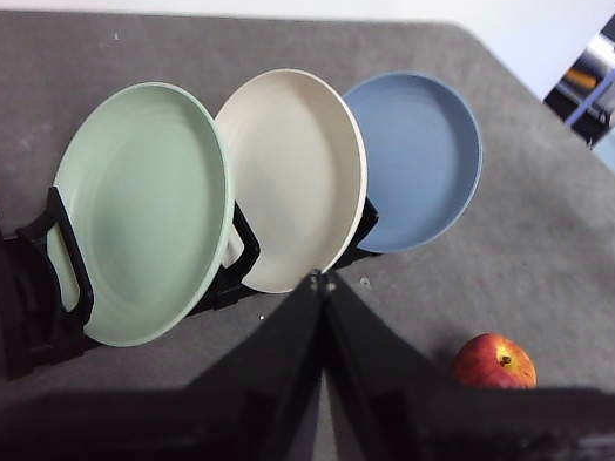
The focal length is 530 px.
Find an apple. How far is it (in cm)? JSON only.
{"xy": [495, 364], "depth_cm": 47.6}
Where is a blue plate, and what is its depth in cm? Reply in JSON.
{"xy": [413, 160], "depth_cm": 56.1}
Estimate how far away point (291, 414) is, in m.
0.09
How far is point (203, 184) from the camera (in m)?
0.38
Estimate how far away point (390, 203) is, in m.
0.56
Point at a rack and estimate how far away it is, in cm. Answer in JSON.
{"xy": [20, 286], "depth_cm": 41.7}
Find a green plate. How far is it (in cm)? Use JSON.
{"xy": [143, 208], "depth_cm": 41.6}
